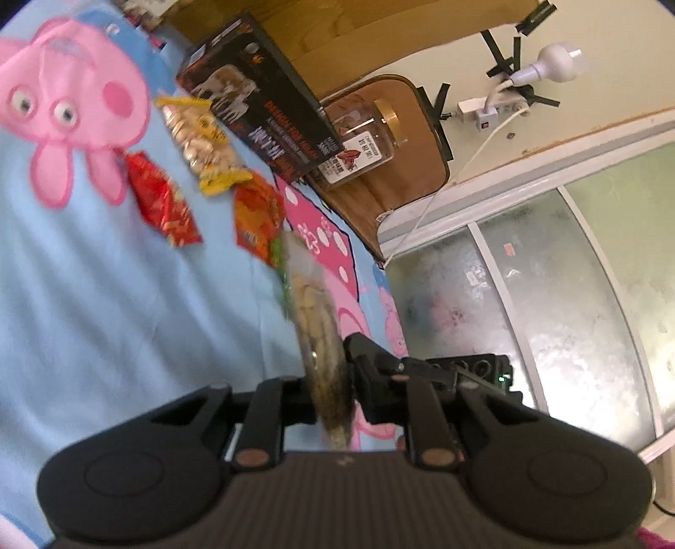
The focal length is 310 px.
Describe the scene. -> A black gripper is over a blue cloth with pink cartoon prints, with a clear packet of snacks between its fingers. Other small packets, a black box and a clear jar lie beyond it. Frosted window panes and a wall with a white bulb are on the right.
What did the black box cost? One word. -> Unknown
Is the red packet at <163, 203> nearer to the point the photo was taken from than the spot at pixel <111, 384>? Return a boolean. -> false
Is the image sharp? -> Somewhat soft and grainy
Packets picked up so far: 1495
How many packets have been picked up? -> So far, 1495 packets have been picked up.
